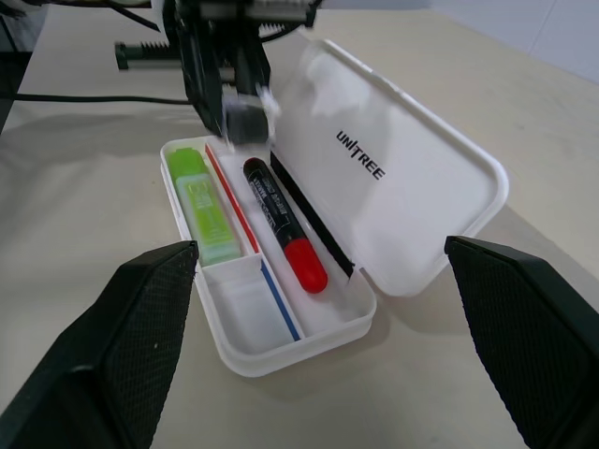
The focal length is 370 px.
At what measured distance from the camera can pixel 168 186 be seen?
267 mm

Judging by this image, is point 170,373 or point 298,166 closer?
point 170,373

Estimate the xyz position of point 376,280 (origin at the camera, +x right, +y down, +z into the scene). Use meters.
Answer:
(0.046, 0.032, 0.207)

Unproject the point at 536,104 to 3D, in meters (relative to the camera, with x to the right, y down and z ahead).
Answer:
(0.308, -0.153, 0.467)

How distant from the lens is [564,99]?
0.481m

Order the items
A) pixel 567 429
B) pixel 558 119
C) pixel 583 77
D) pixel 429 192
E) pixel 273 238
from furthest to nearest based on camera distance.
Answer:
pixel 583 77 → pixel 558 119 → pixel 273 238 → pixel 429 192 → pixel 567 429

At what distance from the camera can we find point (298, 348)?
18.2cm

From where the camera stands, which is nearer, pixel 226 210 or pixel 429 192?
pixel 429 192

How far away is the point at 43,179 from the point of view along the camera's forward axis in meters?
0.280

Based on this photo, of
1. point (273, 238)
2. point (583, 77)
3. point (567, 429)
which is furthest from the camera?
point (583, 77)

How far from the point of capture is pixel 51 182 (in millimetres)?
278

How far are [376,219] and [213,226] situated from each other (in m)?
0.098

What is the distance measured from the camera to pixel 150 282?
0.071 m

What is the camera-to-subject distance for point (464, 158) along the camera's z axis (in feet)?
0.584

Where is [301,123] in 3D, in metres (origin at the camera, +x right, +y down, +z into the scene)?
(0.005, -0.077, 0.283)

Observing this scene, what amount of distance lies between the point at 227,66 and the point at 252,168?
9.3cm

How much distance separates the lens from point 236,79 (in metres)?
0.190

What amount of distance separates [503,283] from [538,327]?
0.012 meters

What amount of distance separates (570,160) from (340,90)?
0.267 metres

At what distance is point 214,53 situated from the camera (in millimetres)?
182

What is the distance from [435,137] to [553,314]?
0.478ft

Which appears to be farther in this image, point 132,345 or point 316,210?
point 316,210

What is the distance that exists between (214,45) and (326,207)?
0.119m
